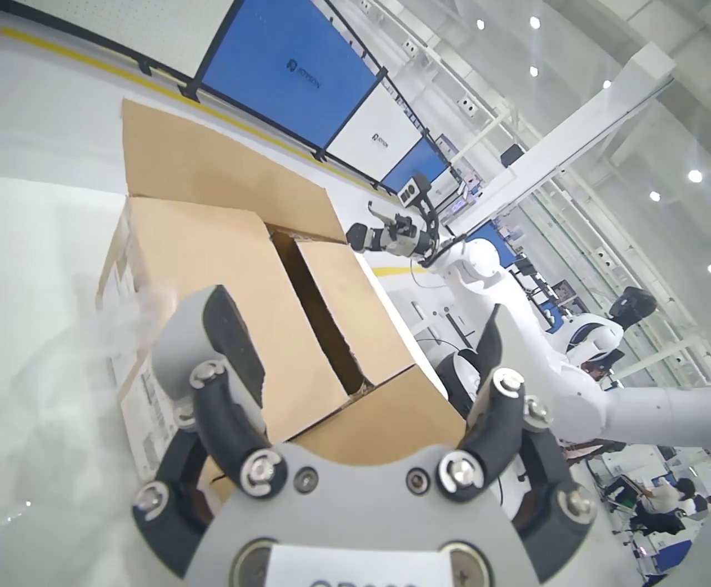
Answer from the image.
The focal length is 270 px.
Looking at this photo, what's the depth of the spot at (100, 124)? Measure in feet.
3.9ft
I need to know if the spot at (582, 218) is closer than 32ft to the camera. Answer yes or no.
yes
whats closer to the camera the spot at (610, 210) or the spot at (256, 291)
the spot at (256, 291)
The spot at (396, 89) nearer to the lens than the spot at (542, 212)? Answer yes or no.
yes
